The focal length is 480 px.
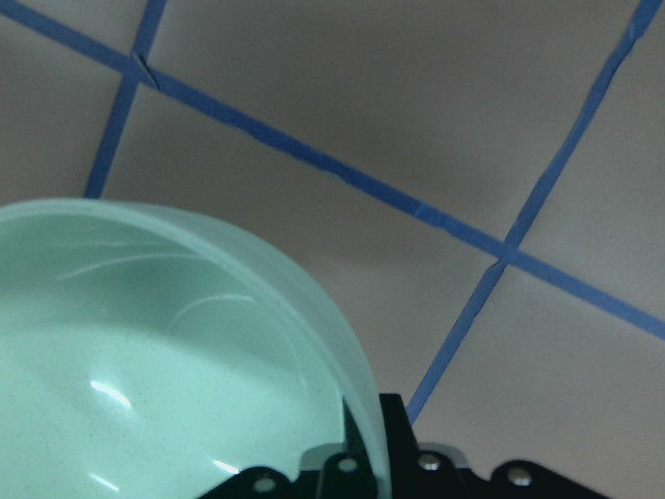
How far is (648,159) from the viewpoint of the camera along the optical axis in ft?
0.894

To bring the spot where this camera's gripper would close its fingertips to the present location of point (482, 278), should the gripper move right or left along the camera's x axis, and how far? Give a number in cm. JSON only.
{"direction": "right", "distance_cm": 7.6}

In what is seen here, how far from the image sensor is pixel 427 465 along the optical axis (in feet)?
0.366

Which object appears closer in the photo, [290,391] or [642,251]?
[290,391]

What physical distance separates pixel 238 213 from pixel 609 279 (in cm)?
22.5

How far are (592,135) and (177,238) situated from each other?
23.7 cm

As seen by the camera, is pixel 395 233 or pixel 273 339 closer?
pixel 273 339

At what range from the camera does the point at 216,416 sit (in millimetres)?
176

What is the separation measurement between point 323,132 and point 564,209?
0.481ft

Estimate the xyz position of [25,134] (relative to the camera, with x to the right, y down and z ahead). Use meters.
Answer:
(-0.179, -0.067, 0.277)

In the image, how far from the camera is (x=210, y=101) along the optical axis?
27.0cm

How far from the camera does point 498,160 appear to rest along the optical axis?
27.5 centimetres

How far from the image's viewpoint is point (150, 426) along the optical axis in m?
0.175

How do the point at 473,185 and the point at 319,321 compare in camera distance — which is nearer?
the point at 319,321

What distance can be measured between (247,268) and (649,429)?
0.305 metres

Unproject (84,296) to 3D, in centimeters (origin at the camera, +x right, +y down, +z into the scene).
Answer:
(-8.6, 1.6, 16.6)

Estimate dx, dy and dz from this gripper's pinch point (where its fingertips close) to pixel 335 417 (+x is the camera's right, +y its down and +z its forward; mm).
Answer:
(-12, 0, 6)

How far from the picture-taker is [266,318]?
173 millimetres

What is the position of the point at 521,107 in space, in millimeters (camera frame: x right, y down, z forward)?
(103, -80, 267)

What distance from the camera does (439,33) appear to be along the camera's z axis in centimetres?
25.9

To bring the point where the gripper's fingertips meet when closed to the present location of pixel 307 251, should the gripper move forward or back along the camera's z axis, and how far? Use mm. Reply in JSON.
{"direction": "forward", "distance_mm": 129}

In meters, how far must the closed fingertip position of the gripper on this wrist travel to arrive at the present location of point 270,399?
0.038

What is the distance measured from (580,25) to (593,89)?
3.5 cm

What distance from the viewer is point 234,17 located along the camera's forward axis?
0.851 feet

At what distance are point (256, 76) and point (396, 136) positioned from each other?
85 millimetres
